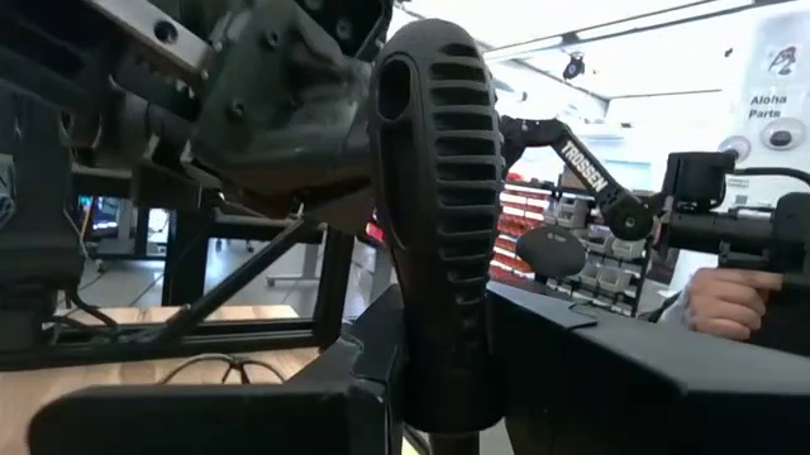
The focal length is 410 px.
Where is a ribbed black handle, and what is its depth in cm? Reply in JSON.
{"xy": [434, 137], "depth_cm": 6.7}
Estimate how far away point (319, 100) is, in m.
0.138
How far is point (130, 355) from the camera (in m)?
0.501
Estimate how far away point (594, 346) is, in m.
0.054
